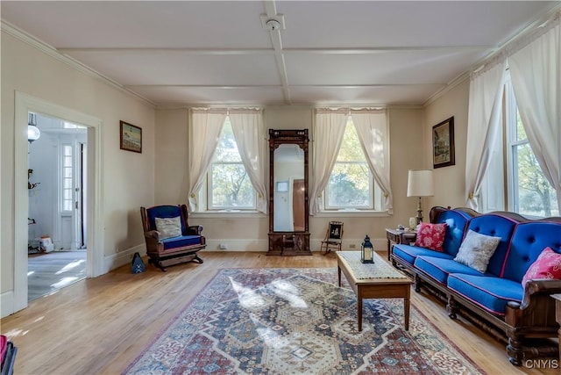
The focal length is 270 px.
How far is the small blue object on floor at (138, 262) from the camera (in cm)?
407.4
